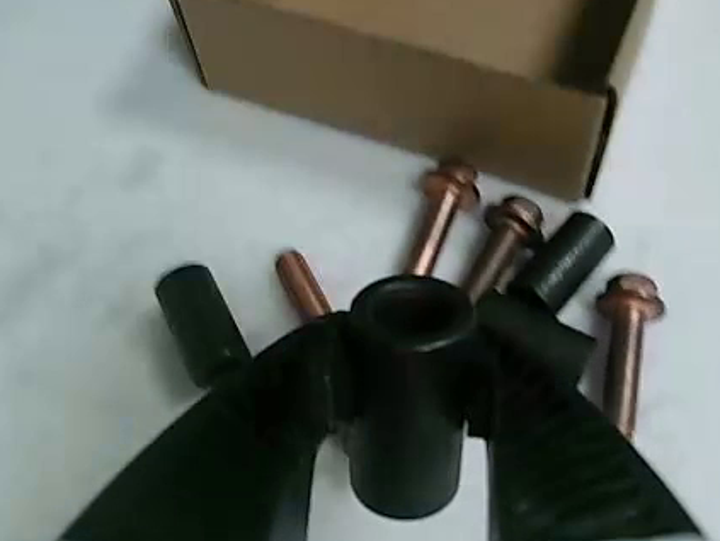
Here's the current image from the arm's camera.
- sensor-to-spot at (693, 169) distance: 0.260 meters
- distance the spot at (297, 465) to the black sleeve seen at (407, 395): 0.029 meters
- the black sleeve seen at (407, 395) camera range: 0.127 meters
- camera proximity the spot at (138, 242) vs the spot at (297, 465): the spot at (297, 465)
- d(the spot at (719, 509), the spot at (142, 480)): 0.167 meters
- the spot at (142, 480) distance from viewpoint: 0.097 meters
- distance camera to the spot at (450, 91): 0.238 meters
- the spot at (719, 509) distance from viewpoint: 0.203 meters
